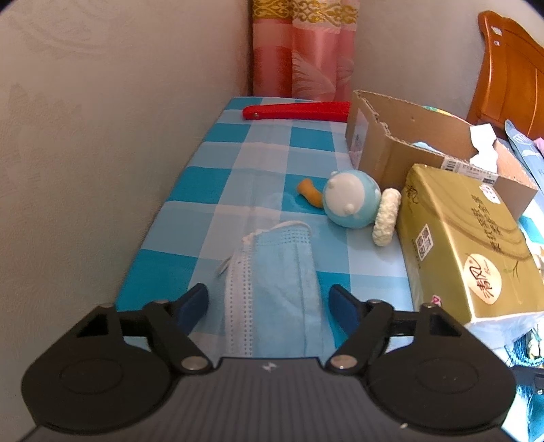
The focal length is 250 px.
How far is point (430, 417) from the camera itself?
0.113 ft

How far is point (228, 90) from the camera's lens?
386 mm

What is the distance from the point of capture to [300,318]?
0.12 metres

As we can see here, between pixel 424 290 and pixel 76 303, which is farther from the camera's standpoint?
pixel 424 290

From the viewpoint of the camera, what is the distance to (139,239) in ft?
0.62

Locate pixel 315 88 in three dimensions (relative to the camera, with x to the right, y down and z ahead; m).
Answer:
(0.093, -0.280, 0.446)

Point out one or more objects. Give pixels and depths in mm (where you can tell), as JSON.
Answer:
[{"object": "blue round plush toy", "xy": [350, 201], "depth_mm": 174}, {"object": "white fluffy ring", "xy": [386, 217]}, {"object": "blue face mask", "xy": [275, 292], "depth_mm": 129}]

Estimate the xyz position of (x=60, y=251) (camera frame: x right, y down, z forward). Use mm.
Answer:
(-113, 12, 103)

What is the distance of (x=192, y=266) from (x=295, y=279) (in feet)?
0.27

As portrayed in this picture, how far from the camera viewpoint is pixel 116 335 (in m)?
0.07

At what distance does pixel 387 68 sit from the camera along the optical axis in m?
0.84

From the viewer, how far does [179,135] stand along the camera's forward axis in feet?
0.78

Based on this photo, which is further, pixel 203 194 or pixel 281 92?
pixel 281 92

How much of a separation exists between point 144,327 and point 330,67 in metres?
0.52

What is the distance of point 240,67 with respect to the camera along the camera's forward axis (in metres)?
0.42

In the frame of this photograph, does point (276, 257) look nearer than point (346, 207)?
Yes

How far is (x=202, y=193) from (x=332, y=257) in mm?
132

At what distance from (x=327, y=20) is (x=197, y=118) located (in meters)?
0.31
